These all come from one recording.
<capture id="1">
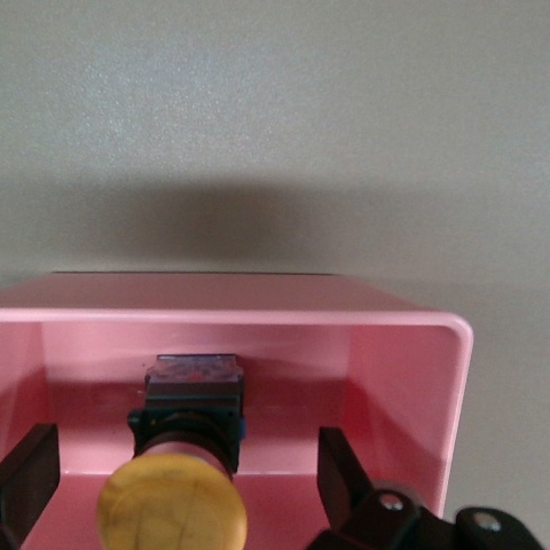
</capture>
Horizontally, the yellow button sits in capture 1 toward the left.
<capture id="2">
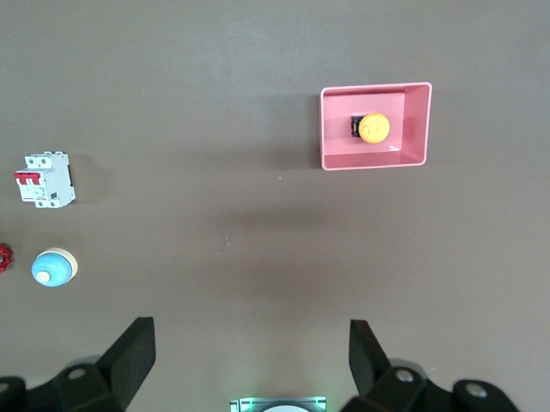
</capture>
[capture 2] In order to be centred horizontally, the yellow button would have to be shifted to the left.
